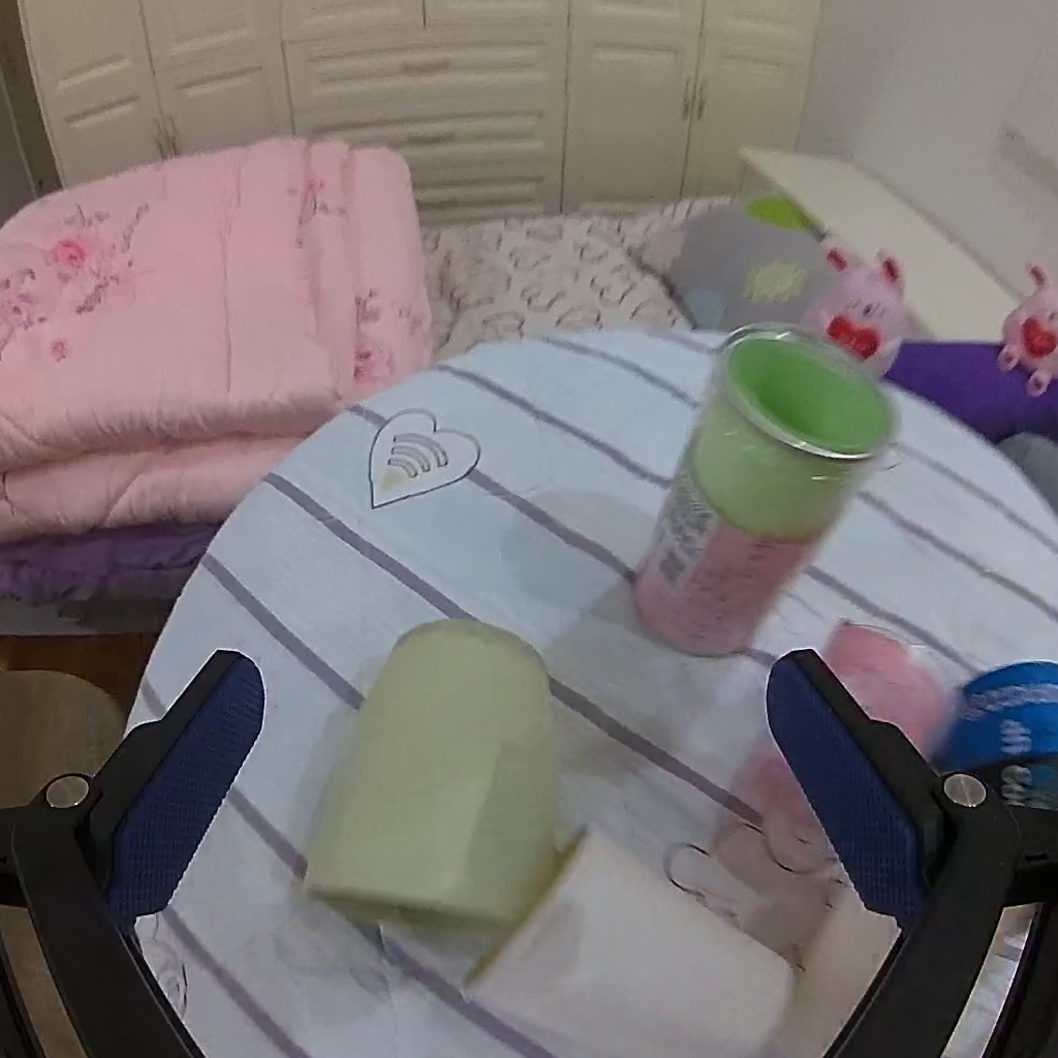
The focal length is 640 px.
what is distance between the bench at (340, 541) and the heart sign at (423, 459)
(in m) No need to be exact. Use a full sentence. A string stretched from the bench at (340, 541) to the heart sign at (423, 459) would measure 0.07 metres.
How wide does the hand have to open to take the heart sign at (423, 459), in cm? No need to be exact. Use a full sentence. To fit around the heart sign at (423, 459), the fingers should spread 6 centimetres.
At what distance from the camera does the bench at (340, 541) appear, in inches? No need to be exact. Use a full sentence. The bench at (340, 541) sits 12 inches from the camera.
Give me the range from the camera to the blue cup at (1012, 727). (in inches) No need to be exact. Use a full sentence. Relative to the camera, the blue cup at (1012, 727) sits at a depth of 7 inches.
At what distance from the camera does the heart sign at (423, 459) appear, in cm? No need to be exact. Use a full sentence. The heart sign at (423, 459) lies at roughly 35 centimetres from the camera.
